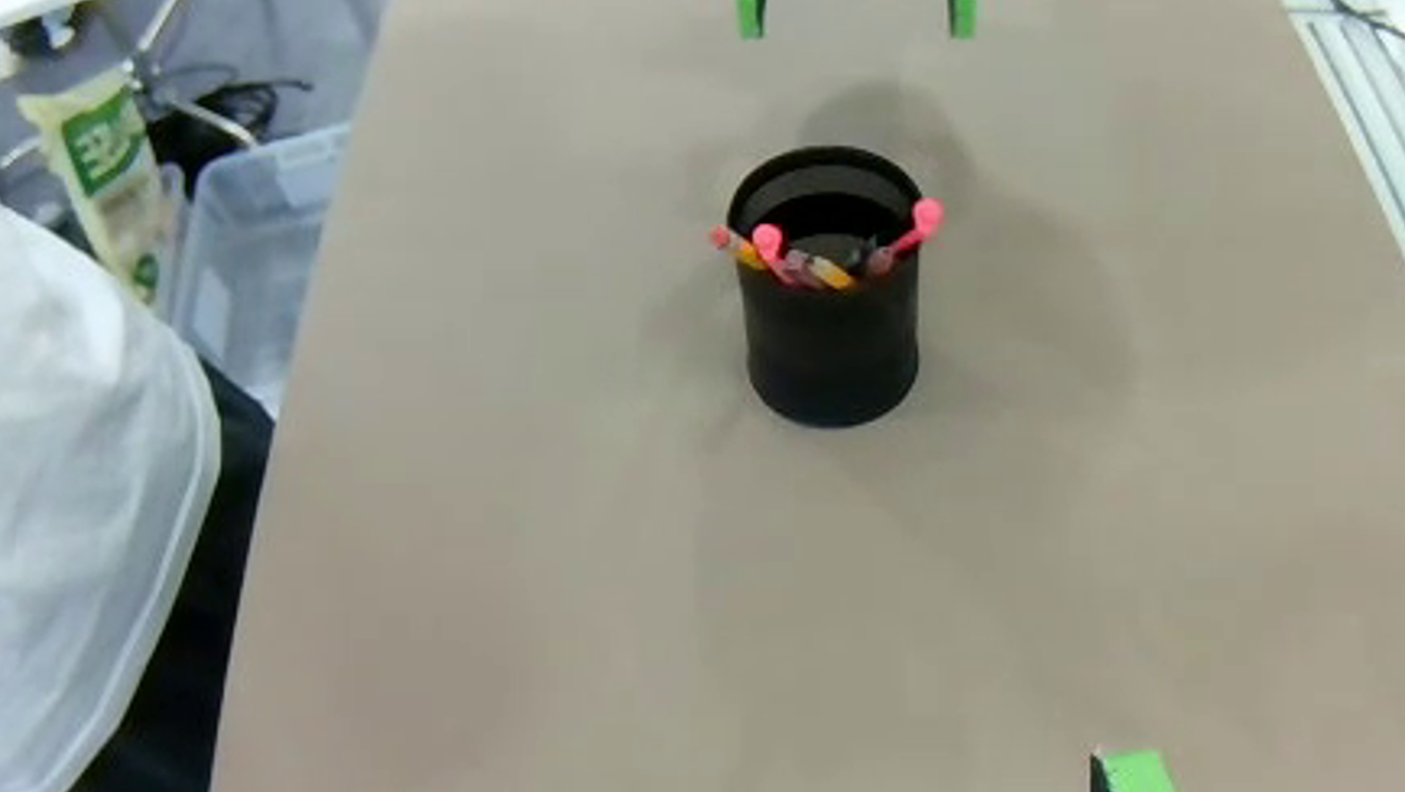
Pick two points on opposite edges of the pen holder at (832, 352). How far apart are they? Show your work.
Real span ≈ 12.5 cm
Opposite edges: (824, 147), (824, 426)
Apparent span = 426 - 147 = 279 px
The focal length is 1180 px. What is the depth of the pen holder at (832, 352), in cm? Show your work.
Depth = focal length * real span / apparent span = 1180 * 12.5 / 279 = 52.9 cm
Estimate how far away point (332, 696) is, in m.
0.49
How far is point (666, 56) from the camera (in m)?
0.68
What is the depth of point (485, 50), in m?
0.70
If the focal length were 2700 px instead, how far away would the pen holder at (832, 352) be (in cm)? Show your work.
Depth = focal length * real span / apparent span = 2700 * 12.5 / 279 = 121.0 cm
